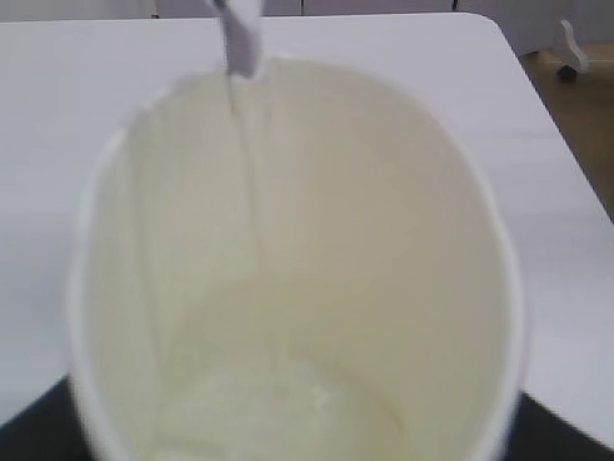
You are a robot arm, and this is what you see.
distance camera to the point at (x=29, y=385) - 26.4 centimeters
the point at (x=21, y=59) z distance from camera - 48.8 centimeters
the point at (x=46, y=377) depth (from camera) - 26.6 centimeters
the point at (x=155, y=9) camera depth - 156.3 centimeters
the point at (x=65, y=365) depth (from camera) - 27.0 centimeters
